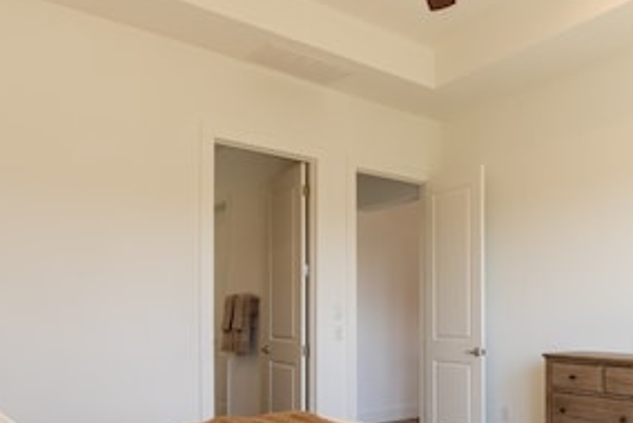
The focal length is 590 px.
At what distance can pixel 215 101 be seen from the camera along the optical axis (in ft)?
13.2

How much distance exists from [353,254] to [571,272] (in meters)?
1.60

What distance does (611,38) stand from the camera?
11.2 feet

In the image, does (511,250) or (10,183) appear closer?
(10,183)

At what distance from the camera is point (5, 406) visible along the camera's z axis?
3183mm

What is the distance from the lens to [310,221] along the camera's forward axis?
171 inches

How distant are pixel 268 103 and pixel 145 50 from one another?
2.56ft

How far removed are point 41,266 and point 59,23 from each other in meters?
1.29

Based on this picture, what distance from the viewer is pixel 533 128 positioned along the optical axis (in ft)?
13.8

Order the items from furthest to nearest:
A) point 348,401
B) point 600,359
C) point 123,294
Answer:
point 348,401 → point 123,294 → point 600,359

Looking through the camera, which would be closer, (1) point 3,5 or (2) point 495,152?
(1) point 3,5

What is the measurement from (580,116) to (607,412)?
1984 mm

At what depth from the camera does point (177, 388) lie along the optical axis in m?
3.62

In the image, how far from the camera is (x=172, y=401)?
3.59 meters

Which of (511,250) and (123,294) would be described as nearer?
(123,294)

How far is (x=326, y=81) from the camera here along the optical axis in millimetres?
4332

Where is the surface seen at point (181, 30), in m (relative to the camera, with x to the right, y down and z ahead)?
(-0.71, -1.00, 3.81)

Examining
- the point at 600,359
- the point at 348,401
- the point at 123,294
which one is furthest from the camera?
the point at 348,401

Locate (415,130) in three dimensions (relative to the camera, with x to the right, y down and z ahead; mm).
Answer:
(850, -644, 4915)

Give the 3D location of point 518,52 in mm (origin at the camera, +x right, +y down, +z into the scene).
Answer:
(1272, -974, 3667)

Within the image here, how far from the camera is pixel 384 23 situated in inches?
159

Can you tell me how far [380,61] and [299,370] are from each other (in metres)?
2.19

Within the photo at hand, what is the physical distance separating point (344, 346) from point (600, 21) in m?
2.69
